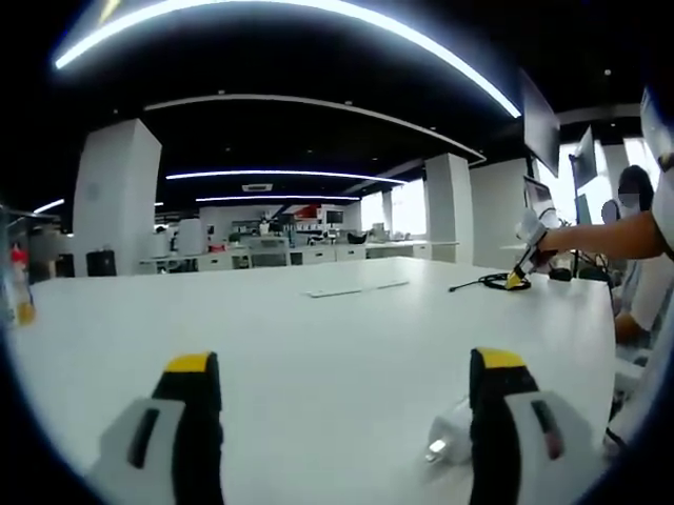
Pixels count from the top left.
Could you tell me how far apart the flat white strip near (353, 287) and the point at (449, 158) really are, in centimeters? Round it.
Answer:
474 cm
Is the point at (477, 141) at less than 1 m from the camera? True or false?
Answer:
false
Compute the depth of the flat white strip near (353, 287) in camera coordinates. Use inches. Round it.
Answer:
The depth is 24 in.
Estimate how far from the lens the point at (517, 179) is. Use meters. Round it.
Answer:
3.85 m or so.
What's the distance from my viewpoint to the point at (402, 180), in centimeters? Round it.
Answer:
About 614 cm.
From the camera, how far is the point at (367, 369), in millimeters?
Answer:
Looks like 220 mm.
